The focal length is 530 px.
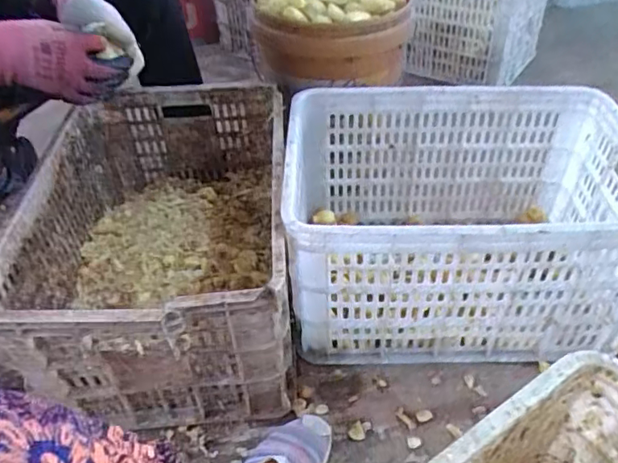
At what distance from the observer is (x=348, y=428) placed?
737 millimetres

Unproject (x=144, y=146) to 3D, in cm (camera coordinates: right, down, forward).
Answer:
(-30.4, -15.8, 98.8)

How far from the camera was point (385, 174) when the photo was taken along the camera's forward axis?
3.288 ft

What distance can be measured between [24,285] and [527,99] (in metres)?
0.816

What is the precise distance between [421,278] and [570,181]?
1.491 ft

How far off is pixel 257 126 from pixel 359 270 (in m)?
0.442

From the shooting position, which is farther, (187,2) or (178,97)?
(187,2)

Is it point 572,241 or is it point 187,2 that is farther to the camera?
point 187,2

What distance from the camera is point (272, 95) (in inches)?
36.84

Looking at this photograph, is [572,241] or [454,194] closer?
[572,241]

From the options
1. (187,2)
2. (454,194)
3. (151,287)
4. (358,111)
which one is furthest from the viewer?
(187,2)

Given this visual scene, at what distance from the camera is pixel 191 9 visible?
158.2cm

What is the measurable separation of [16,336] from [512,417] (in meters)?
0.508

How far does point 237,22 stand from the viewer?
1.645m

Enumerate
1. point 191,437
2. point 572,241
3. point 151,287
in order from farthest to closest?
point 151,287
point 191,437
point 572,241

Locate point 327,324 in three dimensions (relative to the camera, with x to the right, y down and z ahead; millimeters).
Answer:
(28, 134, 761)

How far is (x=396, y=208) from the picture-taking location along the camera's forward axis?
3.411ft

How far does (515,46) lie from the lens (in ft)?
4.697

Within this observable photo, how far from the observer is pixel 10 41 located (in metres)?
0.581

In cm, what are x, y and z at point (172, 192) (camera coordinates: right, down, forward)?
(-25.8, -7.4, 101.0)

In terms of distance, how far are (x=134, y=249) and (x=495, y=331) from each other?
57.7cm

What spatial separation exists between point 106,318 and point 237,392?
8.89 inches

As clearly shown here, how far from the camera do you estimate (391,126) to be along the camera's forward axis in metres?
0.935
